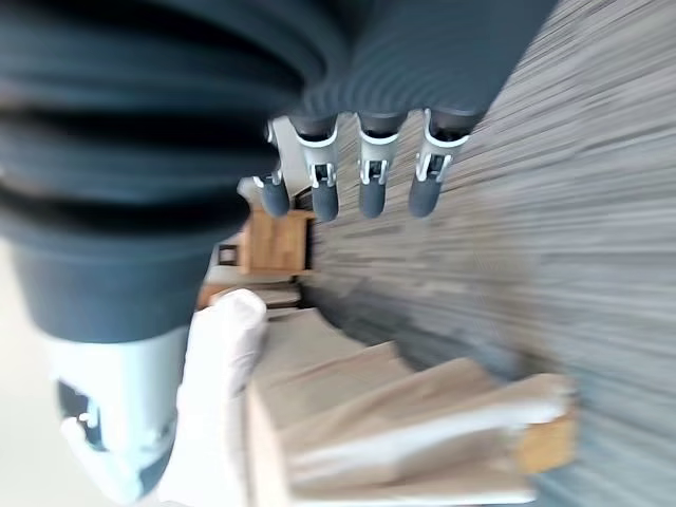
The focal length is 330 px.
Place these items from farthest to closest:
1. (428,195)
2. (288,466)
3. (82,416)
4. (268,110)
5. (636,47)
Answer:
(636,47) → (288,466) → (428,195) → (82,416) → (268,110)

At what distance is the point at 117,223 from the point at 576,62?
2.966 ft

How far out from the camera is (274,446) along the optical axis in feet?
1.767

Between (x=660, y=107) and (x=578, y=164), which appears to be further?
(x=578, y=164)

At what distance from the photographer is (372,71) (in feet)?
0.235

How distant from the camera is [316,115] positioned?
8.2 cm

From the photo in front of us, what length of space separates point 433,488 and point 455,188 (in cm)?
75.0

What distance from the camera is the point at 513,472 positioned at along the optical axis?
0.517m

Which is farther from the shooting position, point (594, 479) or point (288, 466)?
point (594, 479)

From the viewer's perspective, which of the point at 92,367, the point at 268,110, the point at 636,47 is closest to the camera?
the point at 268,110

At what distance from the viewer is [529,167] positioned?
75.2cm

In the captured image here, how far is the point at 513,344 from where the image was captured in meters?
0.782

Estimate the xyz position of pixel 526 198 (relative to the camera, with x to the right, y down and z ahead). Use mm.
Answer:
(462, -163, 757)

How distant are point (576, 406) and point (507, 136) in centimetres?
60.8

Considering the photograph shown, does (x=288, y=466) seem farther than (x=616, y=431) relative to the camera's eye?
No

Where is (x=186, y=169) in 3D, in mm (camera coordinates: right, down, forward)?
(-25, -18, 60)

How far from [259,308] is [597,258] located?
0.863 metres

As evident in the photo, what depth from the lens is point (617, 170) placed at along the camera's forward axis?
598mm

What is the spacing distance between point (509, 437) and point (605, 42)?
739 mm

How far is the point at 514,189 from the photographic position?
0.783m

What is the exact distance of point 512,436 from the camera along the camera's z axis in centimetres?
56.2

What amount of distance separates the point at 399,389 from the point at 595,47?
0.744 metres

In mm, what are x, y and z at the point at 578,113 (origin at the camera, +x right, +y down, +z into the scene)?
(507, -310, 659)
